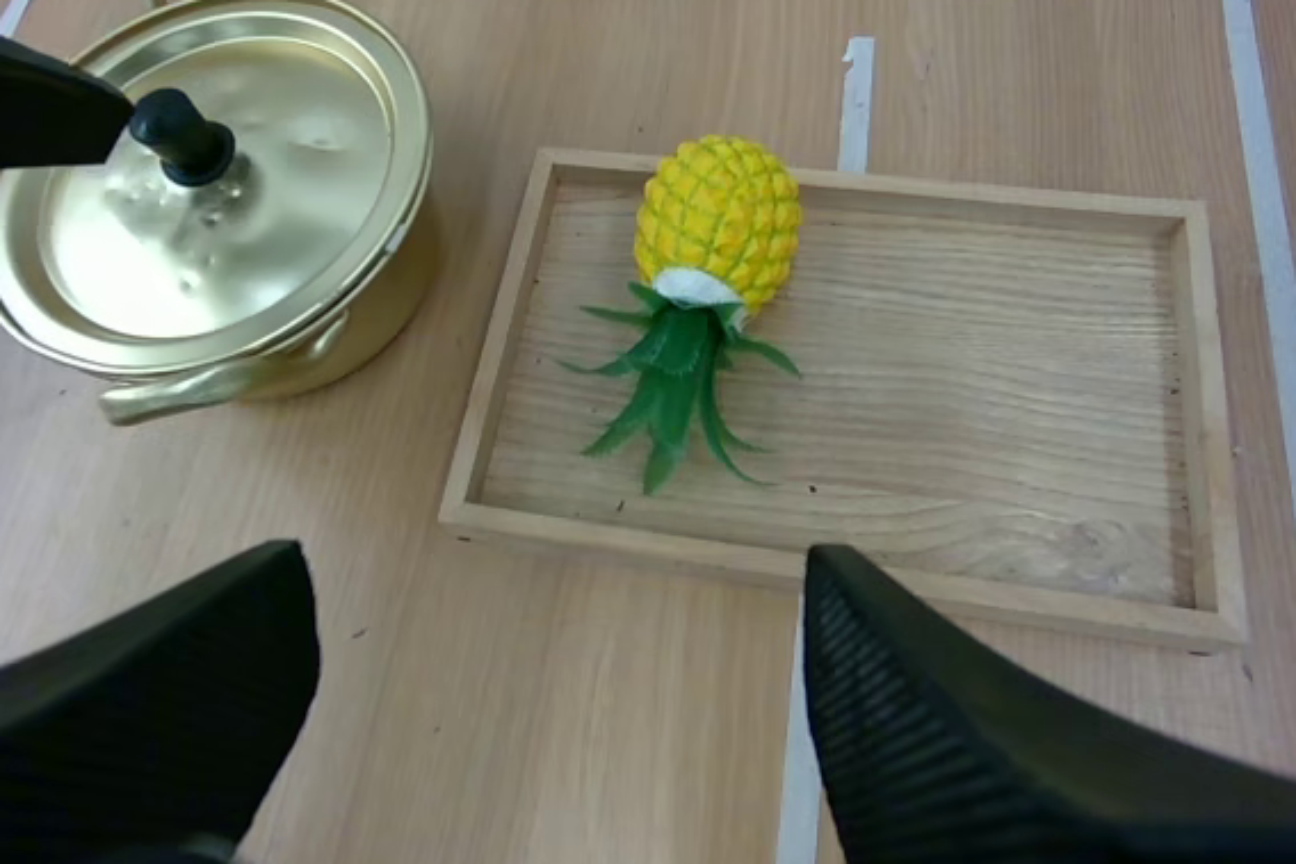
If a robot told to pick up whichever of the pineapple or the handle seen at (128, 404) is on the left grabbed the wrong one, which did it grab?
the pineapple
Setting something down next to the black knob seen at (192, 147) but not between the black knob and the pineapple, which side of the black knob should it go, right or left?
left
